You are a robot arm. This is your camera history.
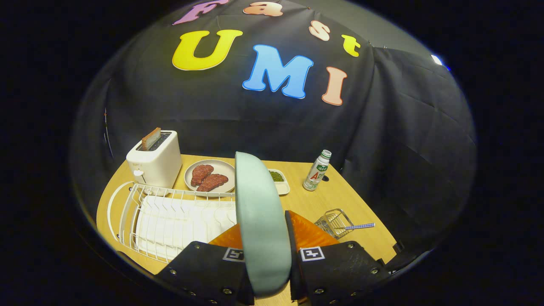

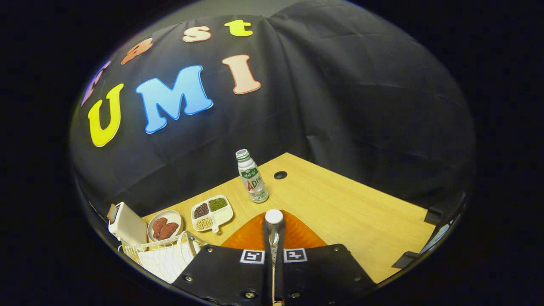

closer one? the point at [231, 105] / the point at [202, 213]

The point at [202, 213]

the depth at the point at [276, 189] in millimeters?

501 millimeters

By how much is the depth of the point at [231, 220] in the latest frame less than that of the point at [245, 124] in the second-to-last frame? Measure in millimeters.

297 millimeters

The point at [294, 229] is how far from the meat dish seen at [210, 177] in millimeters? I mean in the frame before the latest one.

444 millimeters

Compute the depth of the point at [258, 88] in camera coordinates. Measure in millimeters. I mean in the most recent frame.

719 millimeters

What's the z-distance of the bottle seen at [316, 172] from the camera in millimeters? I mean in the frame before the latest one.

515 millimeters

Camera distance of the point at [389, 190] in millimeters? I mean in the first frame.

690 millimeters

